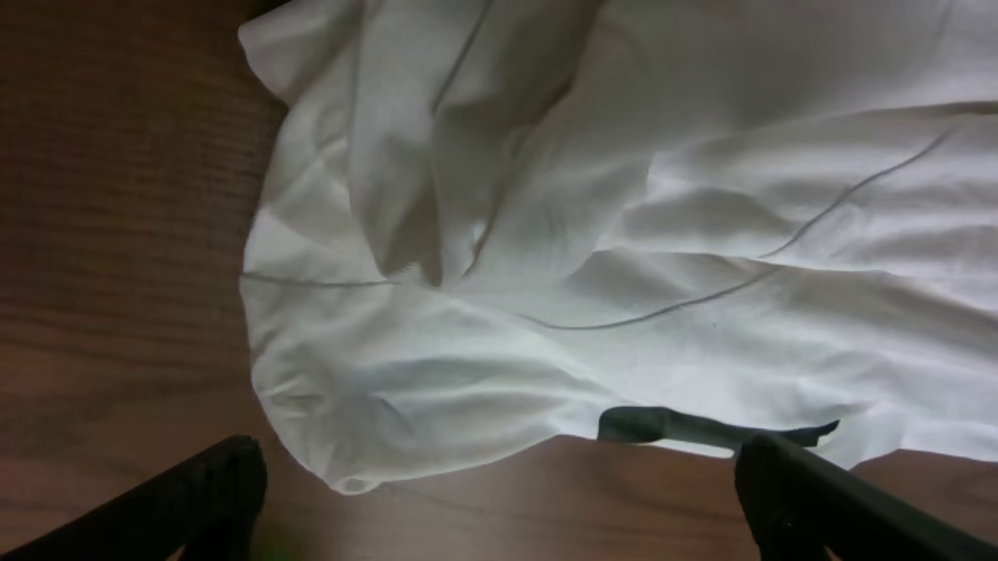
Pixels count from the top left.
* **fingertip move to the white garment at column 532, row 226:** Right by 0.005 meters; up by 0.047 meters; back by 0.001 meters.
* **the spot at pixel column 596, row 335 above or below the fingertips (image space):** Above.
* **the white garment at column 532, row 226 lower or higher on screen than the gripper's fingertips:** Higher.
